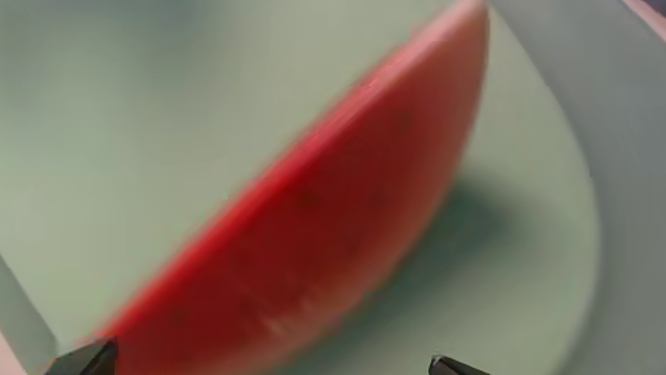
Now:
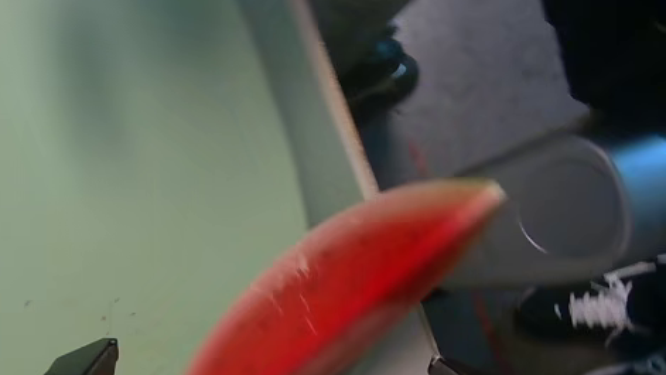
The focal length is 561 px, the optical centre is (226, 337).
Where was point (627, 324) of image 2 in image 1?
out of view
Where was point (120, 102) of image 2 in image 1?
[226, 47]
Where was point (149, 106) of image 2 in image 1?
[261, 34]
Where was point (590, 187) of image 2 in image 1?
out of view
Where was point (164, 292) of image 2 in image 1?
hidden
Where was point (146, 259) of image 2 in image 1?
hidden
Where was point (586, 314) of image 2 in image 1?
out of view
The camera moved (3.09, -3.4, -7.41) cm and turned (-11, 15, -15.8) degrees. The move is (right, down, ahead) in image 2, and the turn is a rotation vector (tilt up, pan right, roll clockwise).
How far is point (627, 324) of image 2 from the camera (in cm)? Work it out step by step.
Match in image 1: out of view, so can't triangulate
Depth ≈ 92.7 cm
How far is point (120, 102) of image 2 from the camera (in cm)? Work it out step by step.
Match in image 1: (226, 47)
Lens distortion: small
Corrected for the turn = (226, 47) rotated by (11, -15, 15.8) degrees = (176, -121)
Parallax in y = -121 - 102 = -223 px
Pixels from centre = -121 - 337 = -458 px
Depth = (focal length × move down - pixels from centre × move ahead) / parallax = (561 × (-3.4) - (-458) × (-7.41)) / (-223) = (-1907.4 - 3393.78) / (-223) = -5301.18 / (-223) = 23.8 cm
